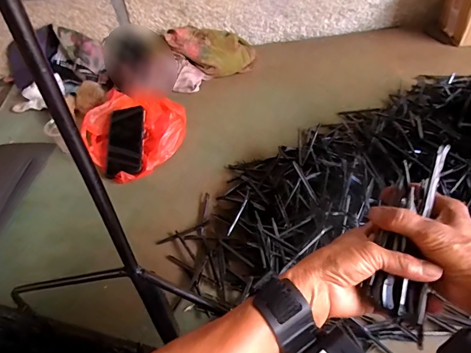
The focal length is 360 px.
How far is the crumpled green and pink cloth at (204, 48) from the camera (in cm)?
96.0
